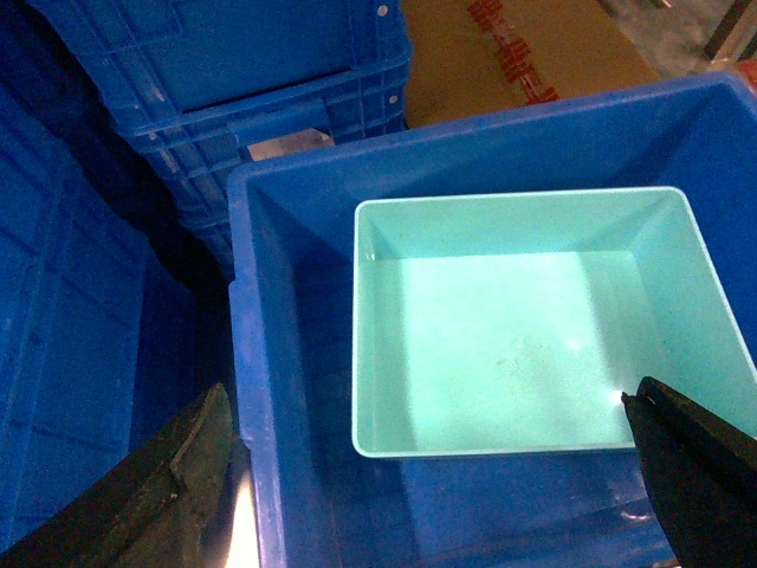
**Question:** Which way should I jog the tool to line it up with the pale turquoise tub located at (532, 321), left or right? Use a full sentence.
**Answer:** With the gripper as reference, the pale turquoise tub located at (532, 321) sits to the right.

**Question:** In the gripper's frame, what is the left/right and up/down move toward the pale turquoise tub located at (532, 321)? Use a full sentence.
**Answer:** The sideways and vertical offset from the gripper's axis to the pale turquoise tub located at (532, 321) is 14.4 cm right and 21.4 cm down.

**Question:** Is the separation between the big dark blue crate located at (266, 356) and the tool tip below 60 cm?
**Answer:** yes

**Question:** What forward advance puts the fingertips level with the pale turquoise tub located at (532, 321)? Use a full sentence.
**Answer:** Ignoring sideways offset, the pale turquoise tub located at (532, 321) is ahead of the fingertips along the approach axis by 35.1 cm.

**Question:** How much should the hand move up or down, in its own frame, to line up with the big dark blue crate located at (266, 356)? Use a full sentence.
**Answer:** For the arm to point straight at the big dark blue crate located at (266, 356), its up/down shift in the gripper's frame is 13.6 cm down.

